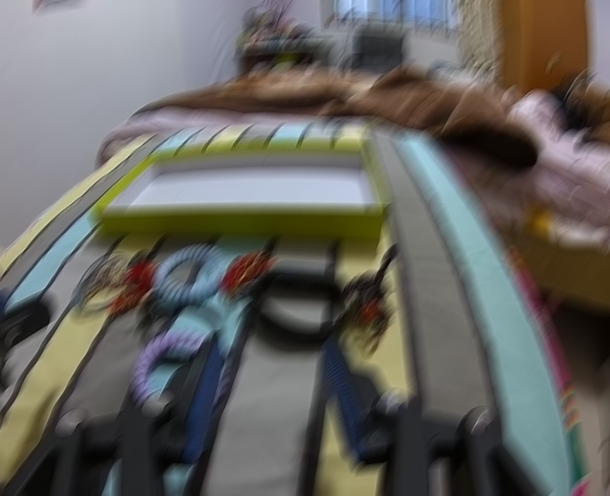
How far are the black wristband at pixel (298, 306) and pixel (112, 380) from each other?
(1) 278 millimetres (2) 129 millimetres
2
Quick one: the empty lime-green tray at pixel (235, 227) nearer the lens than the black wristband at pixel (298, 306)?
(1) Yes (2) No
2
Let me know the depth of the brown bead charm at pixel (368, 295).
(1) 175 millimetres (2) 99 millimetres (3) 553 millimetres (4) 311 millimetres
1
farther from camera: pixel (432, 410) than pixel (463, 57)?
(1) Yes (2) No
2
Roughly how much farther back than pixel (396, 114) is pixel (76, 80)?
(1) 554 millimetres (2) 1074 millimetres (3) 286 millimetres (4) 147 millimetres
3
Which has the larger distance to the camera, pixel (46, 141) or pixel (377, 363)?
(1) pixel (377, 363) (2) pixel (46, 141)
2
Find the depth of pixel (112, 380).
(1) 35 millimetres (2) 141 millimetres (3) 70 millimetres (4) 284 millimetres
2
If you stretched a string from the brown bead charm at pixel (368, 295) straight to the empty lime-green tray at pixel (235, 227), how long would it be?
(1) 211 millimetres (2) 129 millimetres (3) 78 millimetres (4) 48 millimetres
2
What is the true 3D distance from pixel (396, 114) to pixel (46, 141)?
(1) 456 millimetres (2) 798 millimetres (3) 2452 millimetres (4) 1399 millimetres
4
